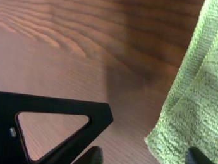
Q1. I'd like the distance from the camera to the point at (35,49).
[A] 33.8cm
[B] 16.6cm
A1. [A] 33.8cm

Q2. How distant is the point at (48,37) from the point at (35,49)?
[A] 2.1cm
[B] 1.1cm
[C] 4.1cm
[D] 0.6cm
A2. [C] 4.1cm

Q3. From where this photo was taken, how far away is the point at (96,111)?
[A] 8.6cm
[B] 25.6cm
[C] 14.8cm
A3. [C] 14.8cm

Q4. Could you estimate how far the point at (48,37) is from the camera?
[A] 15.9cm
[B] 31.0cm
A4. [B] 31.0cm

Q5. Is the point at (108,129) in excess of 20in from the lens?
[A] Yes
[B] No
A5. [B] No

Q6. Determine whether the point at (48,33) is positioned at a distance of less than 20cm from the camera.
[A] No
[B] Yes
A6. [A] No

